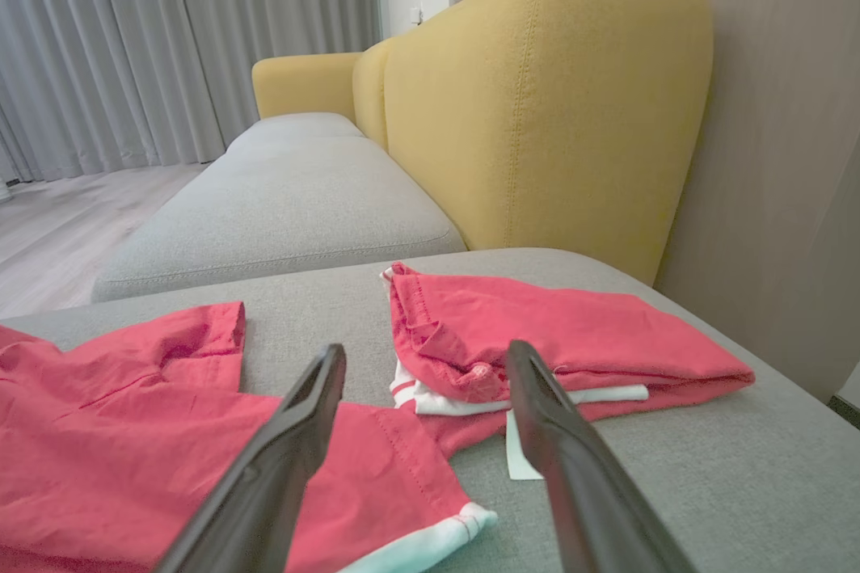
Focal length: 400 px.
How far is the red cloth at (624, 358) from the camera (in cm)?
24.6
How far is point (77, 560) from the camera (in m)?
0.147
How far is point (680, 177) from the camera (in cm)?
56.7
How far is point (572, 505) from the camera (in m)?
0.067
